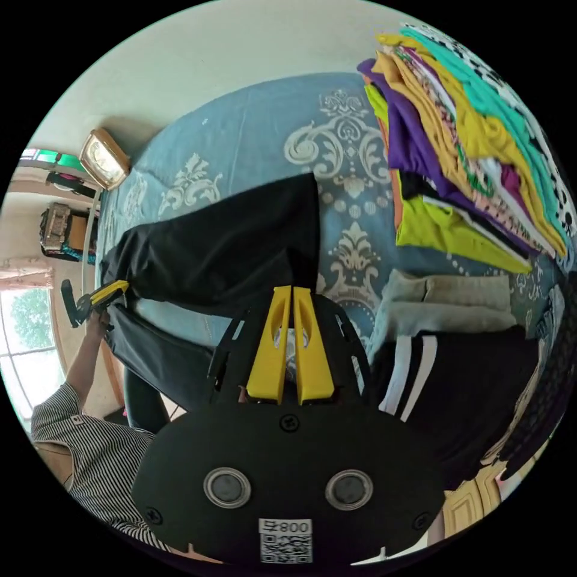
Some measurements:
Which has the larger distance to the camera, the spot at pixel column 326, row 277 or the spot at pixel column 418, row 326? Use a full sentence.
Seen from the camera, of the spot at pixel column 326, row 277 and the spot at pixel column 418, row 326 the further one is the spot at pixel column 326, row 277.

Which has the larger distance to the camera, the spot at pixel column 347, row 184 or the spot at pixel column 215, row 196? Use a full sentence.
Seen from the camera, of the spot at pixel column 347, row 184 and the spot at pixel column 215, row 196 the further one is the spot at pixel column 215, row 196.

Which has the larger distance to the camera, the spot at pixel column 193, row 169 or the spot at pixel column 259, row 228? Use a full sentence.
Seen from the camera, of the spot at pixel column 193, row 169 and the spot at pixel column 259, row 228 the further one is the spot at pixel column 193, row 169.

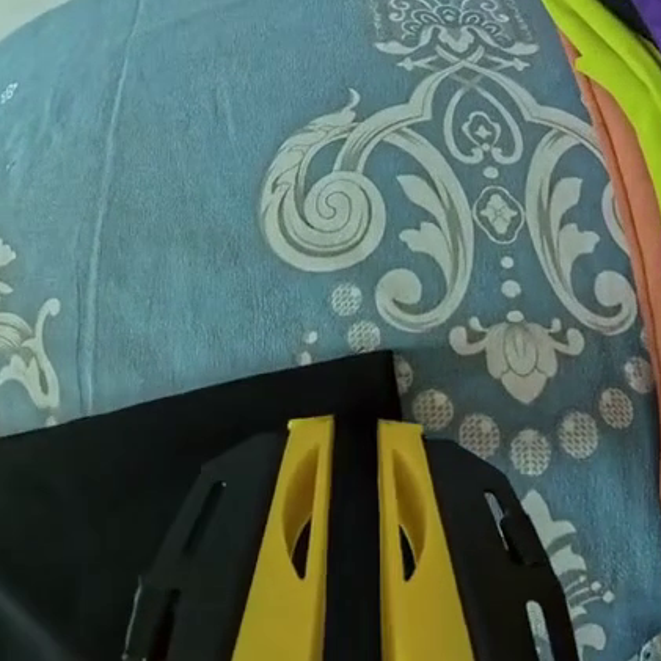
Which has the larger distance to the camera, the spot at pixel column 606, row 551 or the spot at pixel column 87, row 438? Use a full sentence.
Seen from the camera, of the spot at pixel column 606, row 551 and the spot at pixel column 87, row 438 the further one is the spot at pixel column 87, row 438.

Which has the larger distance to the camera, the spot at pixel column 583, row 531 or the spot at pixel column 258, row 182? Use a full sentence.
Seen from the camera, of the spot at pixel column 583, row 531 and the spot at pixel column 258, row 182 the further one is the spot at pixel column 258, row 182.

